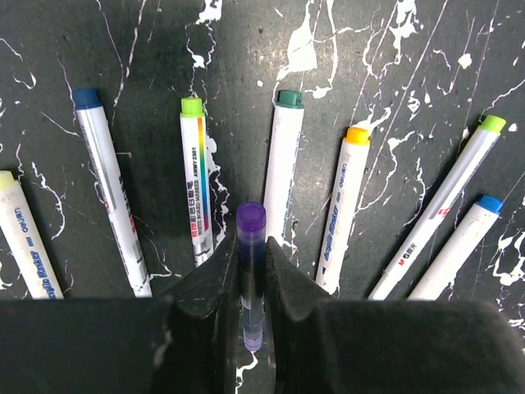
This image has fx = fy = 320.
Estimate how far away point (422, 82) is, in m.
0.15
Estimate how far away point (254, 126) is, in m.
0.15
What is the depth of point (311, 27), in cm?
13.8
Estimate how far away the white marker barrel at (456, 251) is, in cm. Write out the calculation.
Real size ≈ 1.3 cm
Endpoints: (446, 244), (466, 258)
Size in pixels = √((466 − 446)² + (258 − 244)²) = 24 px
Distance from the camera = focal length × real size / size in pixels = 320 × 1.3 / 24 = 17.3 cm
